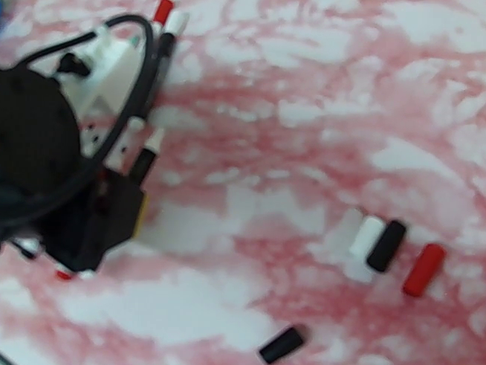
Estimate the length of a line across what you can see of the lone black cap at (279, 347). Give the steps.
True size ≈ 3.3 cm
Edge pixels: (262, 360), (301, 332)
Size in pixels = √((301 − 262)² + (360 − 332)²) = 48 px
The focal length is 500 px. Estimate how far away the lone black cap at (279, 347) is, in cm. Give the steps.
Depth = focal length × true size ÷ size in pixels = 500 × 3.3 ÷ 48 = 34.4 cm
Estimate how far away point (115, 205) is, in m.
0.321
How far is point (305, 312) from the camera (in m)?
0.337
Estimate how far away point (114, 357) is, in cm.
35.8
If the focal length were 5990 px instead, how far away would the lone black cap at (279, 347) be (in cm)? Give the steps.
Depth = focal length × true size ÷ size in pixels = 5990 × 3.3 ÷ 48 = 411.8 cm
